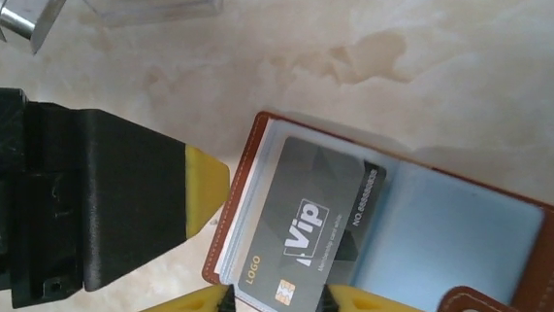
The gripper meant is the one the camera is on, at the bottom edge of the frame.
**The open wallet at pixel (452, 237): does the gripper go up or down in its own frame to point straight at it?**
down

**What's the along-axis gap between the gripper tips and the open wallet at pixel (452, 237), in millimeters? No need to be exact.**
roughly 62 mm

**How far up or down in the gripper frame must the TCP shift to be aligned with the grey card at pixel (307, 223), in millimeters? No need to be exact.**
down by 40 mm

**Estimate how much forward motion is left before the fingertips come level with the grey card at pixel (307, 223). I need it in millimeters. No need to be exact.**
roughly 90 mm

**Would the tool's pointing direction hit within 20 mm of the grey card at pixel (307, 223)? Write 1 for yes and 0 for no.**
0

